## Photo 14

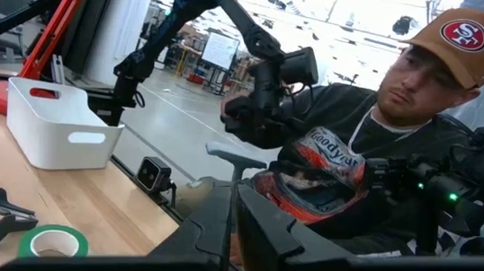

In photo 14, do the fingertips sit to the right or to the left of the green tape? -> Right
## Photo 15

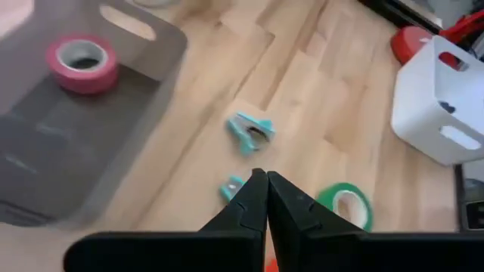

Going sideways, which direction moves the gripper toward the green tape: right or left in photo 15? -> Right
